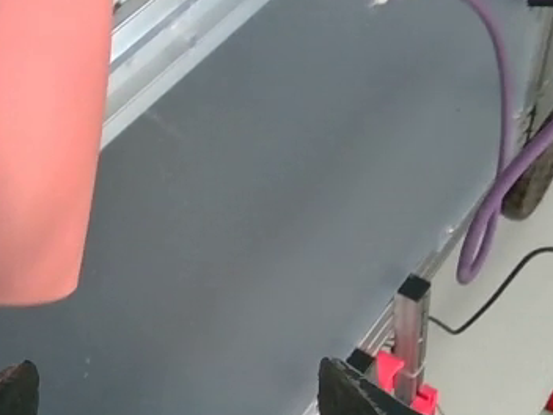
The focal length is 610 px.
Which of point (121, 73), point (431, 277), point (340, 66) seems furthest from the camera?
point (431, 277)

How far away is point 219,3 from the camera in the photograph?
0.963 ft

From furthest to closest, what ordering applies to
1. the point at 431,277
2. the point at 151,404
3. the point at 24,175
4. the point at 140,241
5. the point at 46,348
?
the point at 431,277 → the point at 151,404 → the point at 140,241 → the point at 46,348 → the point at 24,175

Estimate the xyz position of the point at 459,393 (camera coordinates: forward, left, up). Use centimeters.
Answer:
(209.0, -61.8, -63.2)

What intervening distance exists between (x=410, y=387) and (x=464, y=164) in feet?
1.022

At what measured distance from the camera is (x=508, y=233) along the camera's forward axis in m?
2.210

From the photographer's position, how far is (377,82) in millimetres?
455

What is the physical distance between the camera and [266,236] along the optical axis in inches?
16.12

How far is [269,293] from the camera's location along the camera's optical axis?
0.444m

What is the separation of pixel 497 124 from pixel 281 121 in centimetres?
44.8

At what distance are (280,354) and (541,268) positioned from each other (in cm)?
209.1

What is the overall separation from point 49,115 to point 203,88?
0.541ft

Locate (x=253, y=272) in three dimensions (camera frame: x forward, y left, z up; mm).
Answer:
(415, 16, -44)

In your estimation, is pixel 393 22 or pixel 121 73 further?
pixel 393 22

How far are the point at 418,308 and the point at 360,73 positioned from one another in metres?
0.349

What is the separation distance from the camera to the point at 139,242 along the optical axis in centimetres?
30.7

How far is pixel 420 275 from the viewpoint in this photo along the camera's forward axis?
747 millimetres

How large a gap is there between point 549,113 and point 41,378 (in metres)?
0.863

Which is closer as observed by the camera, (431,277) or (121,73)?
(121,73)

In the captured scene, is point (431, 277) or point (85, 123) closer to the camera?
point (85, 123)

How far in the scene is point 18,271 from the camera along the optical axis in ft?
0.479

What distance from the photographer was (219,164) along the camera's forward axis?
1.111 feet

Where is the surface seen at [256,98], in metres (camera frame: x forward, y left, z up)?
(0.344, 0.011, 0.059)
